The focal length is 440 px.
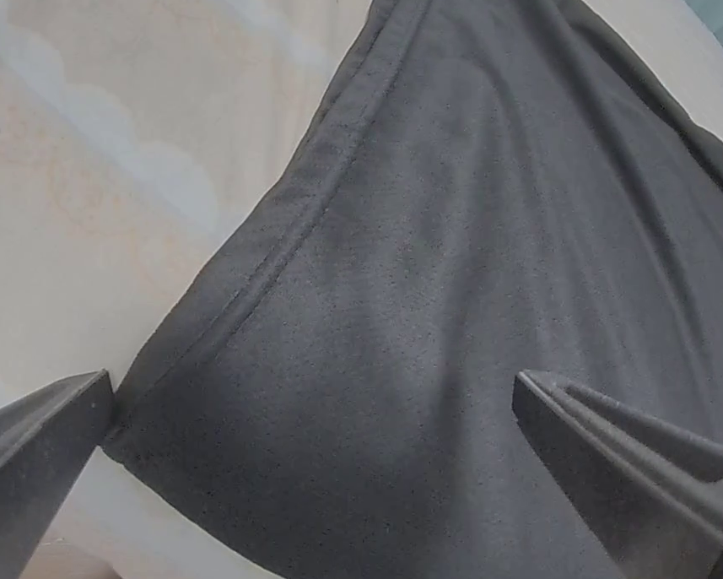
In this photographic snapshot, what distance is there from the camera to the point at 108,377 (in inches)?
3.70

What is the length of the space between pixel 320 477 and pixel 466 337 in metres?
0.062

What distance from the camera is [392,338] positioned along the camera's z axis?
12.7 centimetres

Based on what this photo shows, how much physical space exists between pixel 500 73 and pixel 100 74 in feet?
0.596

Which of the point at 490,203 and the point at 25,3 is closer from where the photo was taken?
the point at 25,3

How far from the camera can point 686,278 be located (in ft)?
0.762

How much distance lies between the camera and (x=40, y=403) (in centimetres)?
7.3

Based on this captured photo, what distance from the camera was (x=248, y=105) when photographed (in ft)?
0.419

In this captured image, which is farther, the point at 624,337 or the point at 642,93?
the point at 642,93

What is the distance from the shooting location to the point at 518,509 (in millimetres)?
134

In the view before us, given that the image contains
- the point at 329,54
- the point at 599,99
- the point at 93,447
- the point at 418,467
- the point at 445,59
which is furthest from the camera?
the point at 599,99

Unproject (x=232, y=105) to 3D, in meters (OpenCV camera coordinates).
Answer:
(-0.041, -0.057, 0.125)

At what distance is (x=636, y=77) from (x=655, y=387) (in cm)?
24.8

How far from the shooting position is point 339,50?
154 mm

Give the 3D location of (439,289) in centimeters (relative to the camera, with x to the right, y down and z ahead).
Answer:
(2.4, 0.0, 14.0)

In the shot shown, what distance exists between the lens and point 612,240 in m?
0.202

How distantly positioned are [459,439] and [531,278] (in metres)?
0.067

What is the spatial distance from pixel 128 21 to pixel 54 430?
12.2cm

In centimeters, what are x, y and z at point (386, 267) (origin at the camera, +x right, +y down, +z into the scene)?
(0.8, -0.7, 13.3)

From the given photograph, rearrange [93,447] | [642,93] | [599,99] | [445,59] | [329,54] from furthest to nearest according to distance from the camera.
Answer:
[642,93]
[599,99]
[445,59]
[329,54]
[93,447]

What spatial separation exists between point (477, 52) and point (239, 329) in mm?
176

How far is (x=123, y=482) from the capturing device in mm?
93

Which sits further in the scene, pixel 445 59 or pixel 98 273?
pixel 445 59
